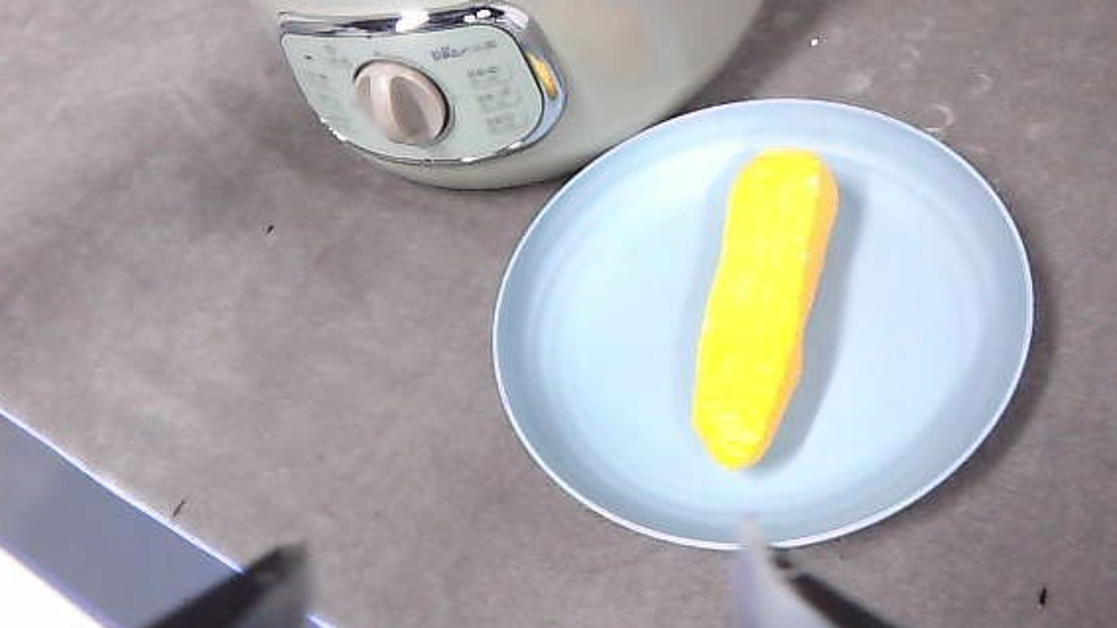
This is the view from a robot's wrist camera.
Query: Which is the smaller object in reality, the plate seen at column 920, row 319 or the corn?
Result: The corn
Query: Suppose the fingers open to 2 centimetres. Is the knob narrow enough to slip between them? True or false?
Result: False
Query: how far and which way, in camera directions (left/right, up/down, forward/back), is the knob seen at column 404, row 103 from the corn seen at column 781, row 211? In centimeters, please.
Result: Left by 14.6 centimetres, up by 4.7 centimetres, forward by 1.8 centimetres
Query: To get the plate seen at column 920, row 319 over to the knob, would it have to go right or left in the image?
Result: Left
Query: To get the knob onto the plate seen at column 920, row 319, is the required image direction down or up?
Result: Down
